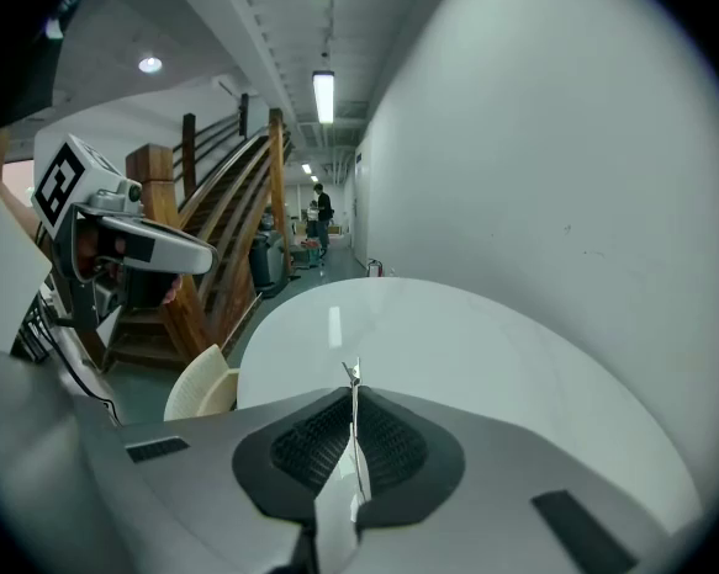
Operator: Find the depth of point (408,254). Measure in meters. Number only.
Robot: 1.283
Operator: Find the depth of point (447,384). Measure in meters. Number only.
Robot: 0.218
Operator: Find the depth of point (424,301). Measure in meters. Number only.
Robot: 0.435
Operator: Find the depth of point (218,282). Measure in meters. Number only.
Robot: 1.286
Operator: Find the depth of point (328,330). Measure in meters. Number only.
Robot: 0.326
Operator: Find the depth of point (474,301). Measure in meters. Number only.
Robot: 0.435
